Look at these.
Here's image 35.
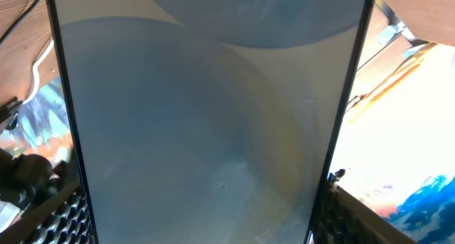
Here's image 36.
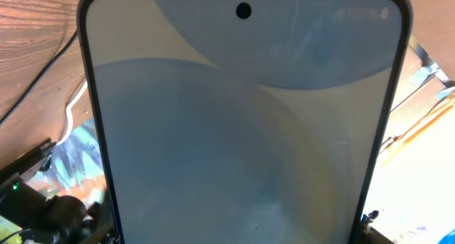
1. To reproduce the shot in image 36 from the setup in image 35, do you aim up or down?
Up
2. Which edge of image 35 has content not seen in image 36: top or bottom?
Bottom
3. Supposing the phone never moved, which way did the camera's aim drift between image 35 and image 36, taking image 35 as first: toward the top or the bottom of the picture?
The top
